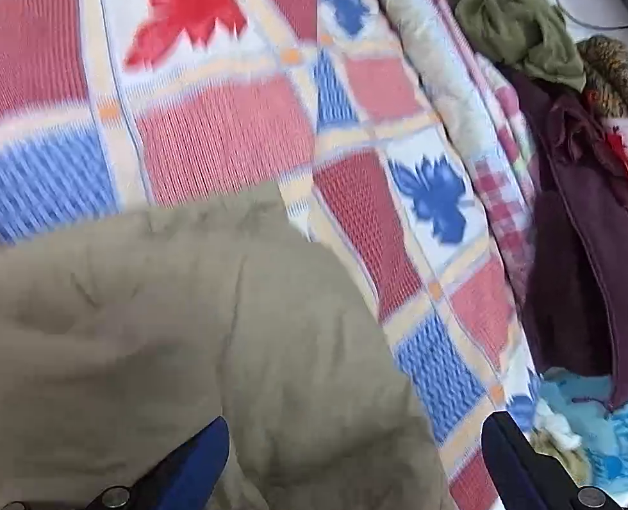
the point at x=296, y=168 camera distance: 31.0 centimeters
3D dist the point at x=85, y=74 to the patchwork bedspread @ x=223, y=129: 12.7 centimeters
